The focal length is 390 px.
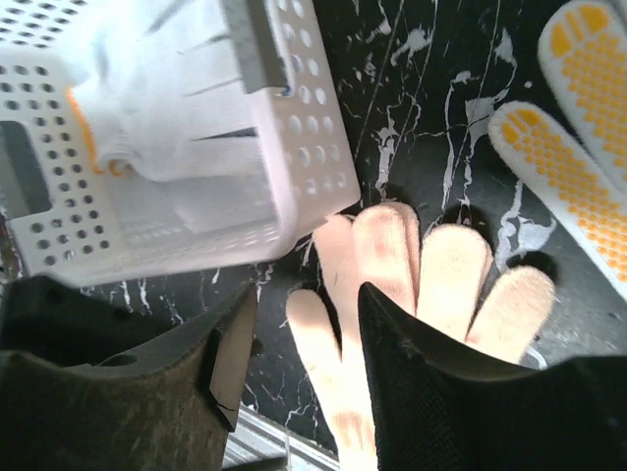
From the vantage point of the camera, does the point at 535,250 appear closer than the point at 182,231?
Yes

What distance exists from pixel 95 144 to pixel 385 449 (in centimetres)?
33.3

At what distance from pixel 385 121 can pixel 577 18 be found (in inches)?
3.52

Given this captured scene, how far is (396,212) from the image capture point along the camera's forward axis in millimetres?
204

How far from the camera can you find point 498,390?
4.3cm

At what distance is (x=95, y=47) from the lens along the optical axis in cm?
30.7

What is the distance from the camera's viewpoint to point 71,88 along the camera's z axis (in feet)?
1.16

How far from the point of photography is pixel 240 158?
250mm

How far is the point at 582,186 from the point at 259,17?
0.15 meters

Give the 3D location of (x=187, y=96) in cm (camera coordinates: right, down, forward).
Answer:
(-8.6, -9.4, 26.2)

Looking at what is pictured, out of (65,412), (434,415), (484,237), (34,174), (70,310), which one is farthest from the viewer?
(34,174)

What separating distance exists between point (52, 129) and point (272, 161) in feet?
0.99

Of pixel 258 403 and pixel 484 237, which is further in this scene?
pixel 258 403

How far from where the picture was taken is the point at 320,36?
209 millimetres

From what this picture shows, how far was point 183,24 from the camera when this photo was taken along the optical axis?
0.823 feet

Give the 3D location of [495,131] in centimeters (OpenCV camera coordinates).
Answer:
(8.3, -4.7, 17.4)

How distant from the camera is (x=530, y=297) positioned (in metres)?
0.17

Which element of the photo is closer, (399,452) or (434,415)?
(434,415)

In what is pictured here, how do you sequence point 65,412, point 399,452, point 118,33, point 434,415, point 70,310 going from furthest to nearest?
point 118,33, point 70,310, point 399,452, point 434,415, point 65,412

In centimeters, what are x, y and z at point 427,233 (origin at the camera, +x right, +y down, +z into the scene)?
(6.2, -0.1, 21.1)

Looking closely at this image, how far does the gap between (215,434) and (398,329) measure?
50mm

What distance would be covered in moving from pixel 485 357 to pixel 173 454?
0.06 m

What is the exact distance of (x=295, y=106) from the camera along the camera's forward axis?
174 millimetres
